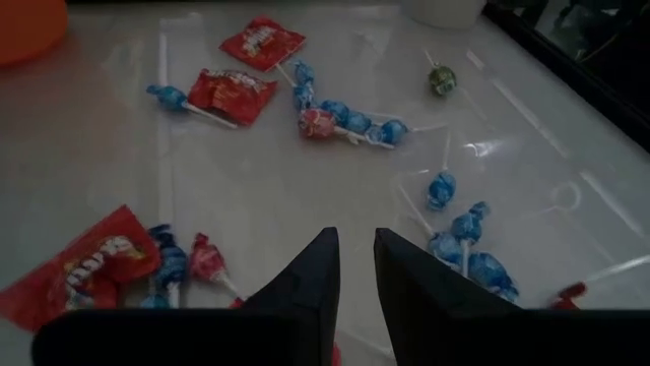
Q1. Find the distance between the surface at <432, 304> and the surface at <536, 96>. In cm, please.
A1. 40.3 cm.

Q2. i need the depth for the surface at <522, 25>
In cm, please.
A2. 45.5 cm.

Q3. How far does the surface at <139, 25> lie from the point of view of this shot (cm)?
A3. 38.8 cm.

